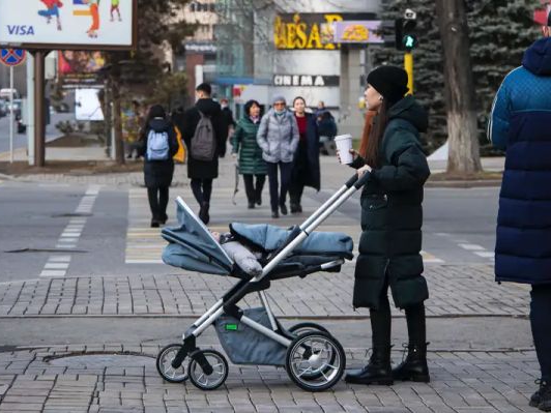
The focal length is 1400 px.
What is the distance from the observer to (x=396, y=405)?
7.33 m

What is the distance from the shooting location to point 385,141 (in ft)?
26.2

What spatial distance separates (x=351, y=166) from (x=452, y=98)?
76.1 ft

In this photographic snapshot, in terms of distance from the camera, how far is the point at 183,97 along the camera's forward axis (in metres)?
59.1

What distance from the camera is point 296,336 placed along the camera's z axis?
7.77 m

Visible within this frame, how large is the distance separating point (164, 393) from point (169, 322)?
111 inches

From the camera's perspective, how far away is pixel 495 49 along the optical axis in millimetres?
40923

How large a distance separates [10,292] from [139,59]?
98.5 feet

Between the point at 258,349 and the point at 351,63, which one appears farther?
the point at 351,63

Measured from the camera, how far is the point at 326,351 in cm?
781

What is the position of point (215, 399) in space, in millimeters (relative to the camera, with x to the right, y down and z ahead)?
(-318, 1027, 7482)

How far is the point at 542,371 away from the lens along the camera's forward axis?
23.7ft

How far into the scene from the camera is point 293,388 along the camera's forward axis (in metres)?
7.83

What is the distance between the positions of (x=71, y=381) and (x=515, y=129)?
2.77m

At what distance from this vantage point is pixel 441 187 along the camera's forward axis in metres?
28.8

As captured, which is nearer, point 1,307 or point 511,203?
point 511,203

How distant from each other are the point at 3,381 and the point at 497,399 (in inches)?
106

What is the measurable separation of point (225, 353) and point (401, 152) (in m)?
1.75

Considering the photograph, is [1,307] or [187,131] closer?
[1,307]

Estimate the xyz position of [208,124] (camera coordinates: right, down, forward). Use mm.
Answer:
(-894, -1095, 18775)

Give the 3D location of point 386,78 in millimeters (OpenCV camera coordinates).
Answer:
(634, -732, 8001)

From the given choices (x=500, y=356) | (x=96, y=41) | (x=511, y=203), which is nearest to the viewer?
(x=511, y=203)

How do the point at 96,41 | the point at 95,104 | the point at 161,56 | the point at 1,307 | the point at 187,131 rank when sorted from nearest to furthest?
the point at 1,307
the point at 187,131
the point at 96,41
the point at 161,56
the point at 95,104
